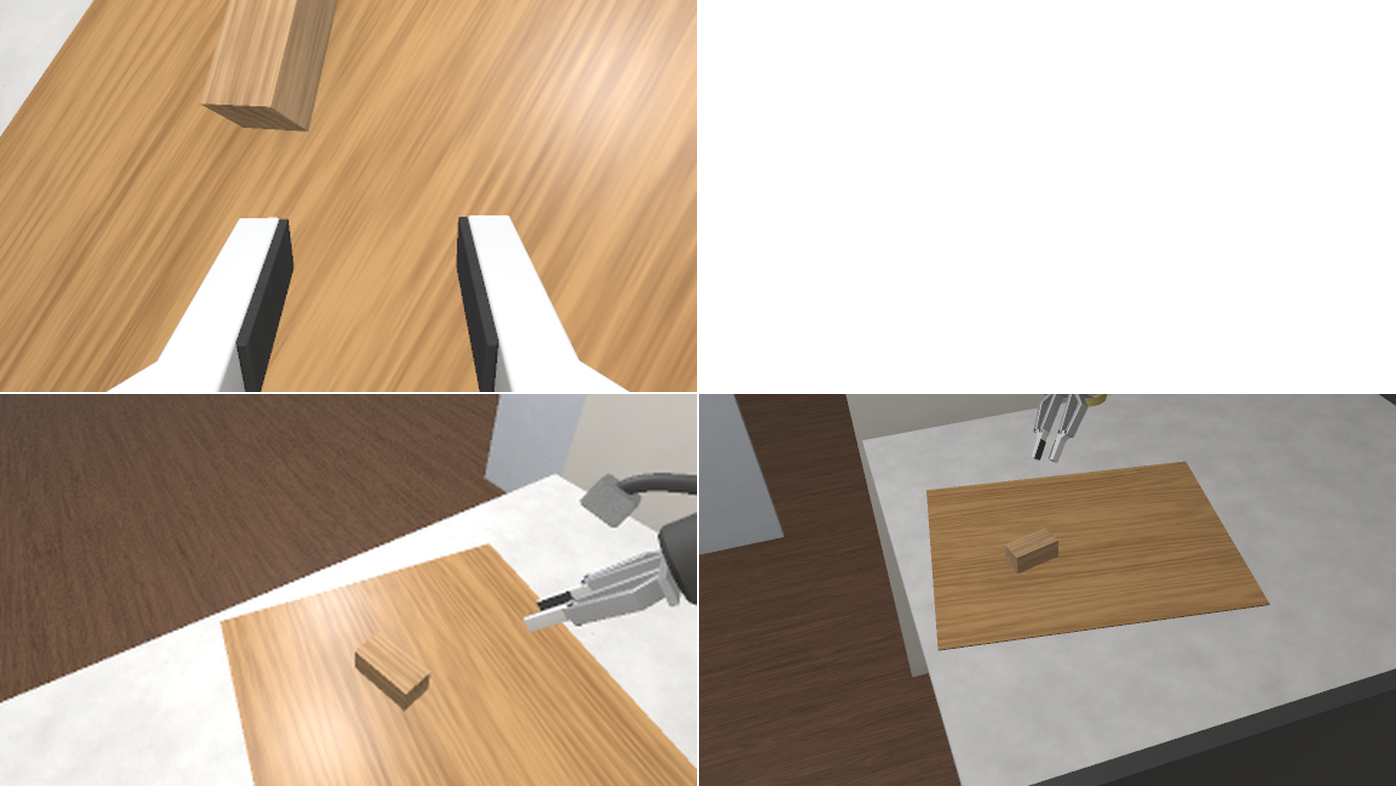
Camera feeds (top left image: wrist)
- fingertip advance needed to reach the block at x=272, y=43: 13.1 cm
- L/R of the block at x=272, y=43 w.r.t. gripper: Left
